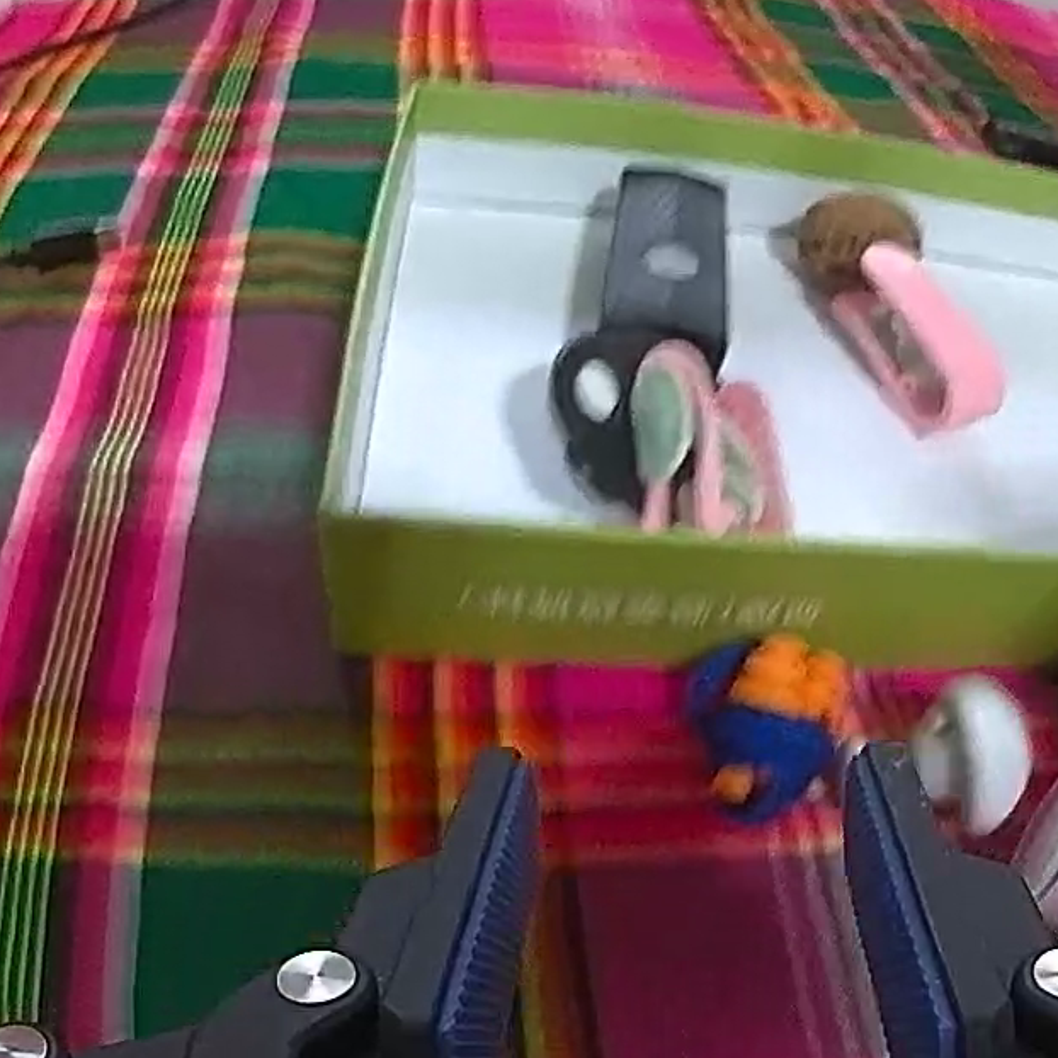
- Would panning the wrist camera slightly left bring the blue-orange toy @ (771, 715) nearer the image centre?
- no
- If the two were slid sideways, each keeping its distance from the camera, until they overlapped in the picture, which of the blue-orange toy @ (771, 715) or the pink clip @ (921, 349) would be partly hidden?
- the pink clip
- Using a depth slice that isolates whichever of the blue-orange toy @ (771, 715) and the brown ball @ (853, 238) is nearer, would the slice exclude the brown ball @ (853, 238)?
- yes
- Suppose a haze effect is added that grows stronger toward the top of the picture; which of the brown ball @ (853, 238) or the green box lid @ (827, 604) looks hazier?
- the brown ball
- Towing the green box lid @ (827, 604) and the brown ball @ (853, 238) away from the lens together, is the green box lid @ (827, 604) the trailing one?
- yes
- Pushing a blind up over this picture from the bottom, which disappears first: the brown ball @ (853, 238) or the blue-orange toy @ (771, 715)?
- the blue-orange toy
